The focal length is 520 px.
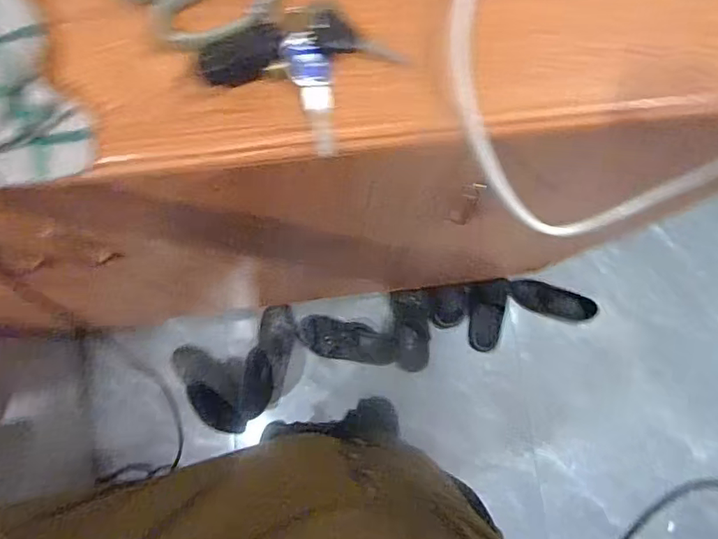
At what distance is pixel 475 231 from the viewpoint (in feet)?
4.799

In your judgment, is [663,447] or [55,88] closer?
[55,88]

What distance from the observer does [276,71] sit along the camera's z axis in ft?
1.084

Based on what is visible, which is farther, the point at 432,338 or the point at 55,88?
the point at 432,338

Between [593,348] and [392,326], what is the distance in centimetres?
59.9

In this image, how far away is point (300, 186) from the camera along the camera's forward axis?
4.593ft

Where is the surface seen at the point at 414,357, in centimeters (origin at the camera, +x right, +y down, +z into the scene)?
(15.7, 25.1, 147.4)

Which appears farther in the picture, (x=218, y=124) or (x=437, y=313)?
(x=437, y=313)

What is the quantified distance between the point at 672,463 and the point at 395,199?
1.111 metres

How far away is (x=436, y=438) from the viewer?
1.461 meters

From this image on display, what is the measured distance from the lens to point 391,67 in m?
0.341

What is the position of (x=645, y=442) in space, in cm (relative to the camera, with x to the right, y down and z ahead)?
(83.7, 50.7, 149.8)

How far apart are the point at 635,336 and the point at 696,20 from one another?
136.1cm

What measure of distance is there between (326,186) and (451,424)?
748 mm

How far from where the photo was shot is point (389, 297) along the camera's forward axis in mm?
1487

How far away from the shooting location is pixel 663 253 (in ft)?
4.965

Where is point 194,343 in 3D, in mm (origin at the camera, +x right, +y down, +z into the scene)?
(-462, 210, 1484)

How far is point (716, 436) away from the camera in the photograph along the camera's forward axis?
58.89 inches

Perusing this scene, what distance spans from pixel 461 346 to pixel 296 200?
24.42 inches

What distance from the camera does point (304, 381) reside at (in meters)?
1.452

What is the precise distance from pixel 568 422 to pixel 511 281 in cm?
44.9
